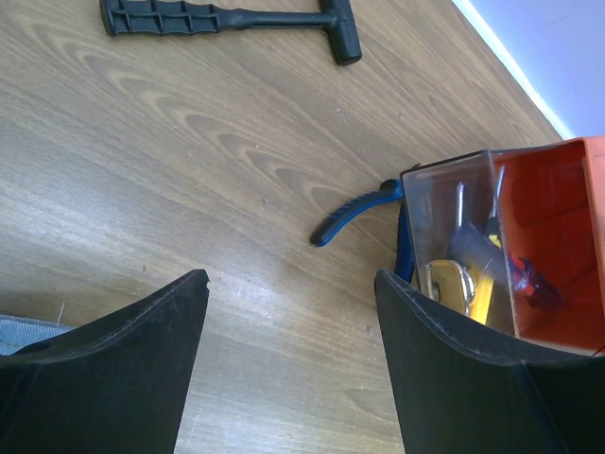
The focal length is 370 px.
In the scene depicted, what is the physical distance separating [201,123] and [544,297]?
33.8cm

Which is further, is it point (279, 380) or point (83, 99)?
point (279, 380)

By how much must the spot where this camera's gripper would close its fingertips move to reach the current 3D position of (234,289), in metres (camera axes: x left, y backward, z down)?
(0.044, -0.119, 0.023)

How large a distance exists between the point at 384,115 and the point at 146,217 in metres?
0.242

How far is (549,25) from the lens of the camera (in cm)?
45.7

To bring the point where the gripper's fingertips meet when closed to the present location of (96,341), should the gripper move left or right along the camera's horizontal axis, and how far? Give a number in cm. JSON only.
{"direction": "left", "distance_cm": 3.8}

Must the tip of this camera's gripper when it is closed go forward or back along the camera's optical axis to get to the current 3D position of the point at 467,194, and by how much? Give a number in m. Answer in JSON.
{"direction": "forward", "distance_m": 0.067}

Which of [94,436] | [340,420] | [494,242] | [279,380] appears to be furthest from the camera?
[340,420]

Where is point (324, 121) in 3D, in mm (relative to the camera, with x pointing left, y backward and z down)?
(-17, -321, -95)

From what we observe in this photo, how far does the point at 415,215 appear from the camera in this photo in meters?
0.252

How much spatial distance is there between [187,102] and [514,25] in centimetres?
44.6

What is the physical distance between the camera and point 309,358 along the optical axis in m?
0.299

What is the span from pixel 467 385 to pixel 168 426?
0.086 metres

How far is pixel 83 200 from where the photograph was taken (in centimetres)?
22.0

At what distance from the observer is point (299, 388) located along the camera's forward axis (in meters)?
0.291

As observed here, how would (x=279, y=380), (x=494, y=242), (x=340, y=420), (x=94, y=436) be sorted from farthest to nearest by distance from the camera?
(x=340, y=420) → (x=279, y=380) → (x=494, y=242) → (x=94, y=436)

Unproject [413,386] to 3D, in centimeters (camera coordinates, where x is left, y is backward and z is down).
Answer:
(-2.9, -9.9, 4.2)

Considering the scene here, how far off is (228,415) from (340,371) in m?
0.102

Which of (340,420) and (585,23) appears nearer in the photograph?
(340,420)

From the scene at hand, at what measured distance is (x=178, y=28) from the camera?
0.811 ft

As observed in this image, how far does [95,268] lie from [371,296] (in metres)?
0.225

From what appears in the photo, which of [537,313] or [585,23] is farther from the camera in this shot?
[585,23]

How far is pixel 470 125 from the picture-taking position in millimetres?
442

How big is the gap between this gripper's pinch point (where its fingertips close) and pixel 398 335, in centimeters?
5.1

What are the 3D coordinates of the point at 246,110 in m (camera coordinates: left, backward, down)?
(0.045, -0.281, -0.092)

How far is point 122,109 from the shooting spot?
9.22 inches

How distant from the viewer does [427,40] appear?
1.336 ft
